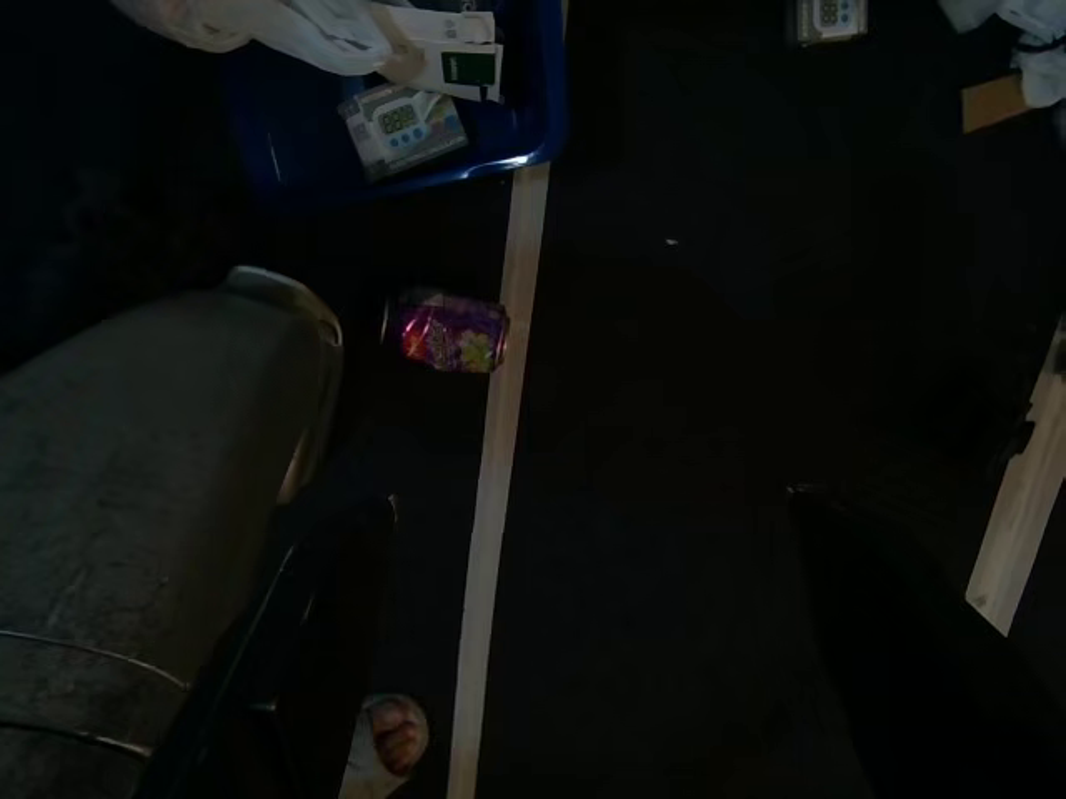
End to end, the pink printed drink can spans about 89 millimeters.
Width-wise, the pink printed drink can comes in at 58 millimeters.
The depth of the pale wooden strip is 567 millimeters.
